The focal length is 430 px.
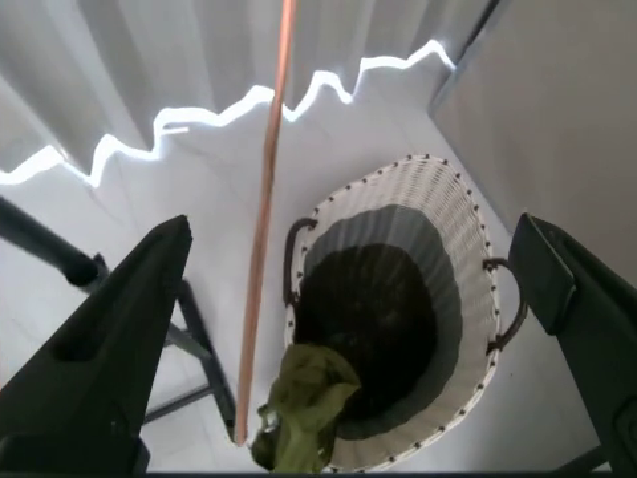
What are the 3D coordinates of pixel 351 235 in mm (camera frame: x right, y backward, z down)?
(69, -911, -7)

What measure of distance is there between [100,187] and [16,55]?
1.321 feet

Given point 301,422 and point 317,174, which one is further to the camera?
point 317,174

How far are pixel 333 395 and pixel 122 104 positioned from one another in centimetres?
81.5

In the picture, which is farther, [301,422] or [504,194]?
[504,194]

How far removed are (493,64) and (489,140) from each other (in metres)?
0.195

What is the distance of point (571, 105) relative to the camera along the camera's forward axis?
0.922 meters

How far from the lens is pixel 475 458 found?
100.2cm

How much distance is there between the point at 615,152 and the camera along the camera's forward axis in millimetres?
871

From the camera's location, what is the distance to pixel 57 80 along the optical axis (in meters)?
0.894

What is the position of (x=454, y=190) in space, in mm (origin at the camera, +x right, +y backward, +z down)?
(240, -756, -86)

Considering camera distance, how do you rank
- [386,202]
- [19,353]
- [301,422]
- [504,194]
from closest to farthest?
[301,422] < [386,202] < [19,353] < [504,194]

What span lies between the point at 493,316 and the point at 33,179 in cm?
116.1

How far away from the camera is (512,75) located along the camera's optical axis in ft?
3.407

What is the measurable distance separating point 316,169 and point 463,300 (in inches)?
23.89

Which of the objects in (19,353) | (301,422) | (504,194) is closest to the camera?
(301,422)

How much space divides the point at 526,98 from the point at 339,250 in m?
0.584

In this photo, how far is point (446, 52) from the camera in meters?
1.361

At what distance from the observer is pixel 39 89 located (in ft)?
2.882

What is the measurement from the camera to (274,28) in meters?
1.007

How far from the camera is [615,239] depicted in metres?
0.939

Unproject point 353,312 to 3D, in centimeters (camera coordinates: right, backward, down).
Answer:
(8.7, -106.6, 18.3)

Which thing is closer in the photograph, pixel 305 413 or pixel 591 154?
pixel 305 413
